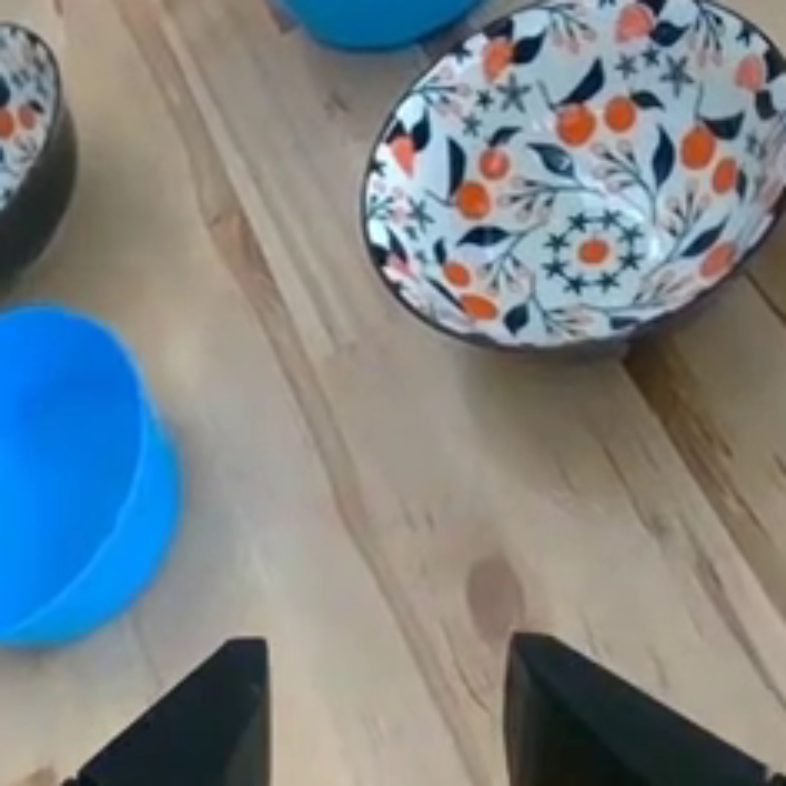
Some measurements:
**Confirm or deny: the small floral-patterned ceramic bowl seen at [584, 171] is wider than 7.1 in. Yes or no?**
No

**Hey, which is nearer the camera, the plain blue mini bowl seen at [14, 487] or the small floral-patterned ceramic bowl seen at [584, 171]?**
The small floral-patterned ceramic bowl

